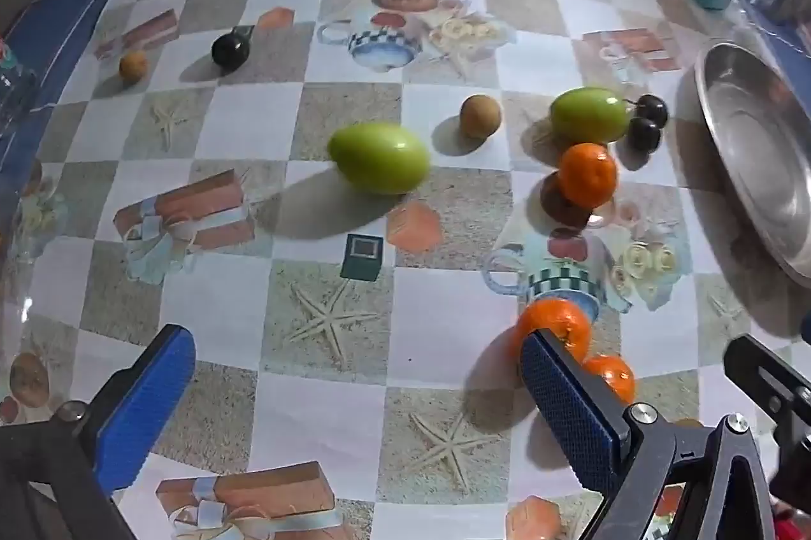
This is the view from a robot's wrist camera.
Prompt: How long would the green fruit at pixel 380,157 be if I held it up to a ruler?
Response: My estimate is 4.9 cm.

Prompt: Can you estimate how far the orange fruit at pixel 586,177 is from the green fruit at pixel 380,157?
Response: They're about 10.7 cm apart.

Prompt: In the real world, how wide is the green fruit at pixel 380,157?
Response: Just about 3.4 cm.

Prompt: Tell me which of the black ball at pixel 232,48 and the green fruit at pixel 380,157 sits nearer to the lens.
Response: The green fruit, by the look of it.

